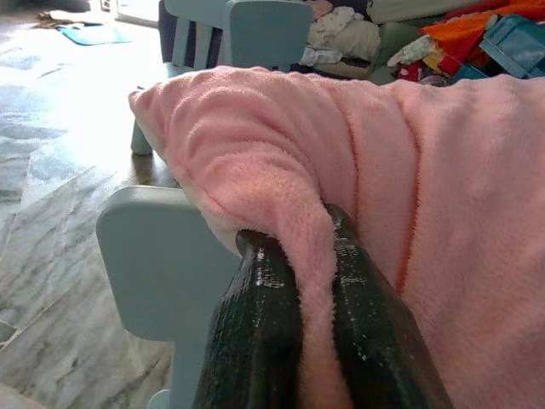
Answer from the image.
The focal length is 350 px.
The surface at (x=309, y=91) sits 11.7 centimetres from the camera.
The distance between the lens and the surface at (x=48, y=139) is 122.1 centimetres.
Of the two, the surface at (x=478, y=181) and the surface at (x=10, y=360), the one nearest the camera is the surface at (x=478, y=181).
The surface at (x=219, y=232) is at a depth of 9.5 centimetres.
